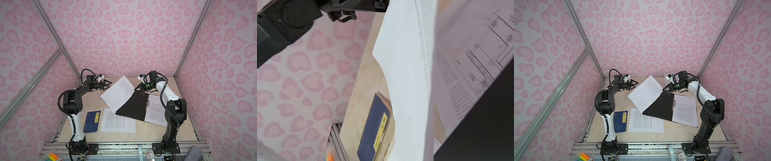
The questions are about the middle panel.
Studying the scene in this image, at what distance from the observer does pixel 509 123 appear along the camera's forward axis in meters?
0.246

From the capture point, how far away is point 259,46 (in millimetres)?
369

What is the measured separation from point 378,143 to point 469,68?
0.912ft

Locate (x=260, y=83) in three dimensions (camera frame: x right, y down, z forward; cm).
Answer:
(-39.0, 1.5, 71.5)

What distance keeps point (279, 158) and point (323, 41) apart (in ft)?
1.274

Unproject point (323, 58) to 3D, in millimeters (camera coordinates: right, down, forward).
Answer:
(-206, -63, 757)

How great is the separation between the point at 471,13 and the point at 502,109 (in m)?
0.164

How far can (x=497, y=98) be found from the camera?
269 mm

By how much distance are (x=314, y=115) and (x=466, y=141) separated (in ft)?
2.136

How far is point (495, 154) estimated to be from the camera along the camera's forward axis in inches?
9.93

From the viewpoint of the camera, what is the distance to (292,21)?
1.214 feet

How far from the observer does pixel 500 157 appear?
0.245 m

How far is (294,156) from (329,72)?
14.00 inches

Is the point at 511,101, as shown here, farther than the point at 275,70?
No

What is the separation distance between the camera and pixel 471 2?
0.349 metres

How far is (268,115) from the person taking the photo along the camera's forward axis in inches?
29.77

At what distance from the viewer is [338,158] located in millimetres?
736

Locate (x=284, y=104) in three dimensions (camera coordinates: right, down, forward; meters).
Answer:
(-0.346, 0.086, 0.763)

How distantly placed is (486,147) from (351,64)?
610 millimetres
